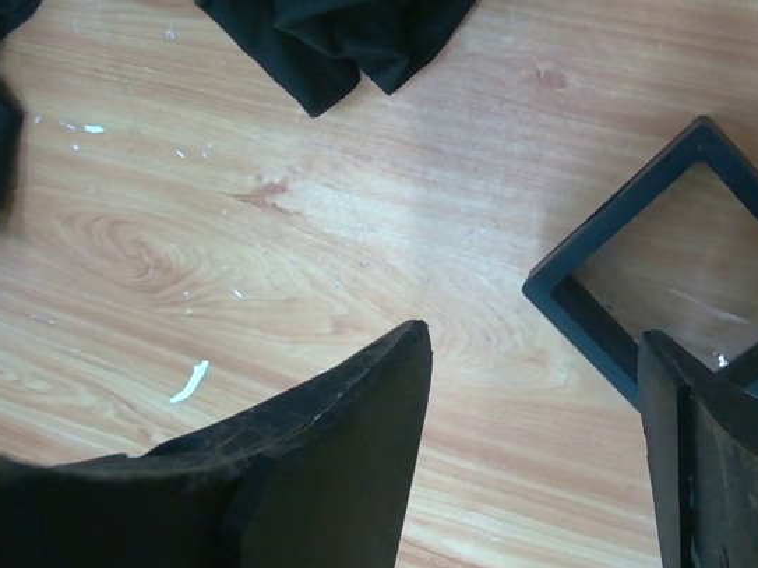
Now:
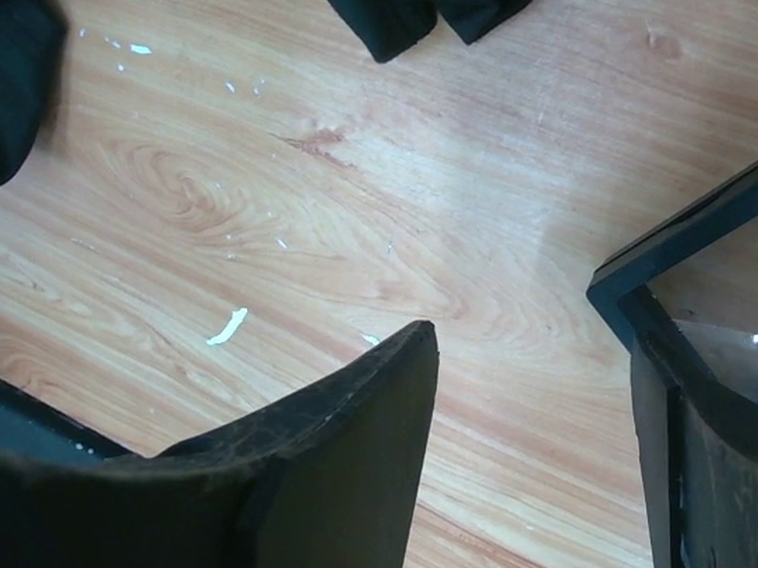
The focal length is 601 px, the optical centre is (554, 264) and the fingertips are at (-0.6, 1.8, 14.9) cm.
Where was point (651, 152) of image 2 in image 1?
[554, 170]
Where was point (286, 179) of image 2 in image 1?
[238, 232]
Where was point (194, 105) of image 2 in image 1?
[147, 174]
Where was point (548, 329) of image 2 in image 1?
[487, 340]
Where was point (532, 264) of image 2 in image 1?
[466, 282]
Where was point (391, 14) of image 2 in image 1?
[318, 73]
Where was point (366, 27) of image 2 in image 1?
[297, 85]
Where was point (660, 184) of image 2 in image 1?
[567, 196]
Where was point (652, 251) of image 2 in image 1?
[572, 243]
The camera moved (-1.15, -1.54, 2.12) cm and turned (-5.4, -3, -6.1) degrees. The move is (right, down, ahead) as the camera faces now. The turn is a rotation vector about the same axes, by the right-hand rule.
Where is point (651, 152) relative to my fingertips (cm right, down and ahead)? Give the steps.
In image 1: (554, 170)
Lens distortion: small
Corrected for the turn = (554, 170) rotated by (5.4, 3, 6.1) degrees = (599, 113)
Shift in x = 599 − 651 = -52 px
Pixels from centre = 599 − 554 = 45 px
Depth = (focal length × move right − pixels from centre × move ahead) / shift = (601 × (-1.15) − 45 × 2.12) / (-52) = (-691.15 − 95.4) / (-52) = -786.55 / (-52) = 15.1 cm
Right of the camera = (x − centre x) × depth / focal length = (651 − 554) × 15.1 / 601 = 2.4 cm
Down from the camera = (y − centre y) × depth / focal length = (152 − 264) × 15.1 / 601 = -2.8 cm
From the fingertips = (right, down, depth) − fingertips = (2.4, -2.8, 15.1) − (-0.6, 1.8, 14.9) = (3.0, -4.6, 0.2) cm
Between the fingers? no
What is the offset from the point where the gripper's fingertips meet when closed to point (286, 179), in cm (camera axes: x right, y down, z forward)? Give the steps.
In image 1: (238, 232)
Lens distortion: small
Corrected for the turn = (238, 232) rotated by (5.4, 3, 6.1) degrees = (282, 145)
Shift in y = 145 − 179 = -34 px
Pixels from centre = 145 − 264 = -119 px
Depth = (focal length × move down − pixels from centre × move ahead) / shift = (601 × (-1.54) − (-119) × 2.12) / (-34) = (-925.54 − (-252.28)) / (-34) = -673.26 / (-34) = 19.8 cm
Right of the camera = (x − centre x) × depth / focal length = (286 − 554) × 19.8 / 601 = -8.8 cm
Down from the camera = (y − centre y) × depth / focal length = (179 − 264) × 19.8 / 601 = -2.8 cm
From the fingertips = (right, down, depth) − fingertips = (-8.8, -2.8, 19.8) − (-0.6, 1.8, 14.9) = (-8.2, -4.6, 4.9) cm
Between the fingers? no
